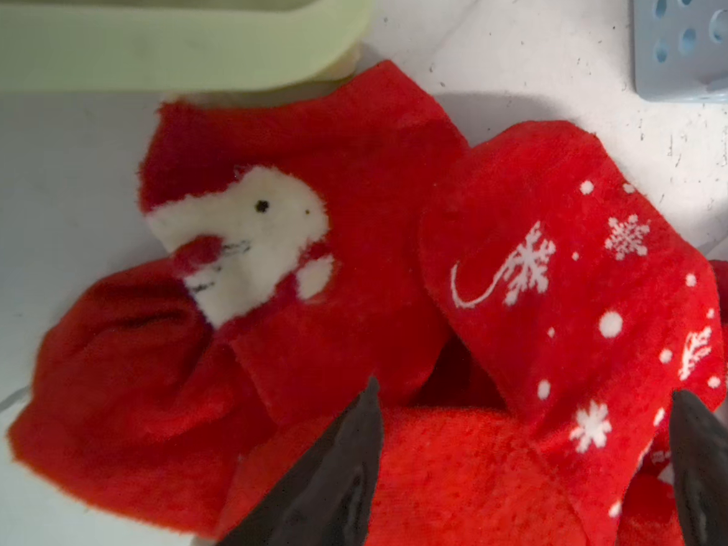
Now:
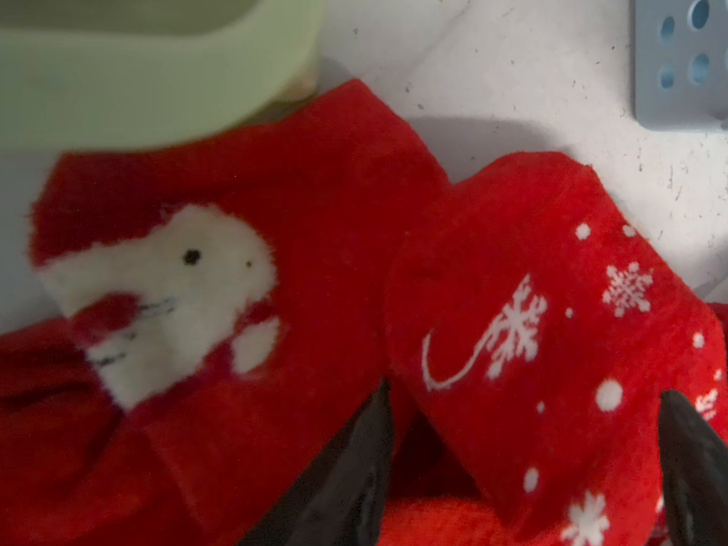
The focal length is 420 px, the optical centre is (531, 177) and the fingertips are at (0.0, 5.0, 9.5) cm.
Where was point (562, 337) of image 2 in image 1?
[569, 275]
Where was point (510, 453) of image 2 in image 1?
[525, 366]
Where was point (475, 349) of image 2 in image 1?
[495, 278]
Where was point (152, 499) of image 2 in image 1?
[233, 405]
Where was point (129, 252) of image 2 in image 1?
[213, 202]
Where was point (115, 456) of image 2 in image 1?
[206, 367]
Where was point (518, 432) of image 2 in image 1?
[532, 350]
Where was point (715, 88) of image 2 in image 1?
[700, 57]
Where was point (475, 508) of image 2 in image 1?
[497, 417]
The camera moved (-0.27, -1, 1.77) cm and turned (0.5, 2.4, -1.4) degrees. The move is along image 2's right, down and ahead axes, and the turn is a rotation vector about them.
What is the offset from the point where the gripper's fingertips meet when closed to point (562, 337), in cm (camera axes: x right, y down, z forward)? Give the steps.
Same point in image 1: (569, 275)
Lens distortion: small
Corrected for the turn = (569, 275) rotated by (-0.5, -2.4, 1.4) degrees = (549, 279)
Shift in y = 279 − 337 = -58 px
Pixels from centre = 279 − 177 = 102 px
Depth = (focal length × move down − pixels from centre × move ahead) / shift = (420 × (-1) − 102 × 1.77) / (-58) = (-420 − 180.54) / (-58) = -600.54 / (-58) = 10.4 cm
Right of the camera ≈ 0.8 cm
Down from the camera ≈ 3.7 cm
From the fingertips = (right, down, depth) − fingertips = (0.8, 3.7, 10.4) − (0.0, 5.0, 9.5) = (0.8, -1.3, 0.9) cm
Between the fingers? maybe
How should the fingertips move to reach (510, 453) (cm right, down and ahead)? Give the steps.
Same point in image 1: (525, 366)
Lens distortion: small
Corrected for the turn = (525, 366) rotated by (-0.5, -2.4, 1.4) degrees = (503, 370)
Shift in y = 370 − 453 = -83 px
Pixels from centre = 370 − 177 = 193 px
Depth = (focal length × move down − pixels from centre × move ahead) / shift = (420 × (-1) − 193 × 1.77) / (-83) = (-420 − 341.61) / (-83) = -761.61 / (-83) = 9.2 cm
Right of the camera ≈ -0.5 cm
Down from the camera ≈ 5.7 cm
From the fingertips = (right, down, depth) − fingertips = (-0.5, 5.7, 9.2) − (0.0, 5.0, 9.5) = (-0.5, 0.7, -0.3) cm
Between the fingers? yes
